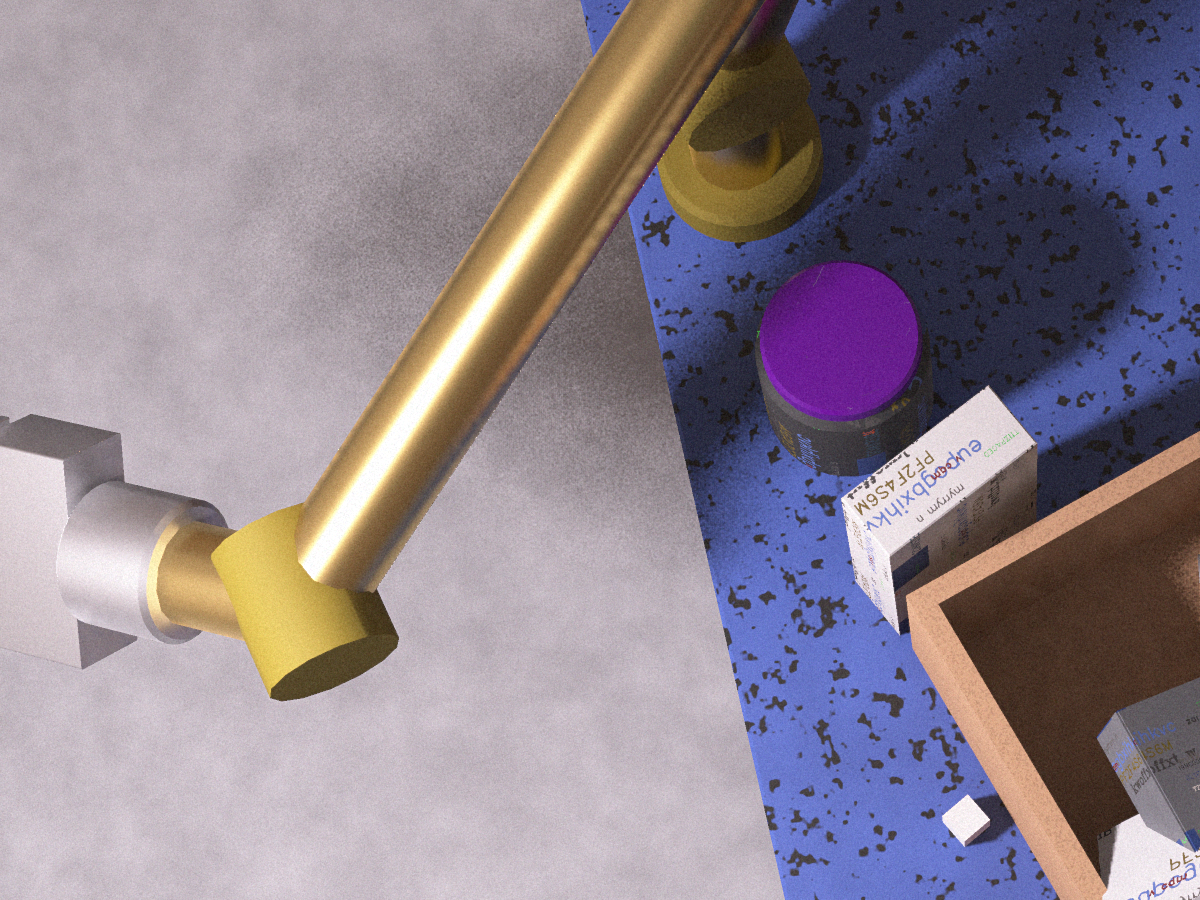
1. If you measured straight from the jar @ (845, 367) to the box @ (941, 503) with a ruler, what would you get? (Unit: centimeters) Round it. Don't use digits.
Twelve centimetres
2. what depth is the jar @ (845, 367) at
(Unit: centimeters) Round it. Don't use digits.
One hundred ninety-nine centimetres
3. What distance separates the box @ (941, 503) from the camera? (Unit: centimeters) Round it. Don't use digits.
One hundred ninety centimetres
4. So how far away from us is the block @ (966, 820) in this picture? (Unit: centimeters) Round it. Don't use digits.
Two hundred two centimetres
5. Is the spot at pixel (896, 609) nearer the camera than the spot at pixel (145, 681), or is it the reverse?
The spot at pixel (896, 609)
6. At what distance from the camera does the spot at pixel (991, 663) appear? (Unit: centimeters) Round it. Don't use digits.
Two hundred five centimetres
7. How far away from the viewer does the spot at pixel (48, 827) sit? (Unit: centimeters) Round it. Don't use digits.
Two hundred eighty-five centimetres
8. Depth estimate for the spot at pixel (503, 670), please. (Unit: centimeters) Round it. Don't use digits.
Two hundred eighty-five centimetres
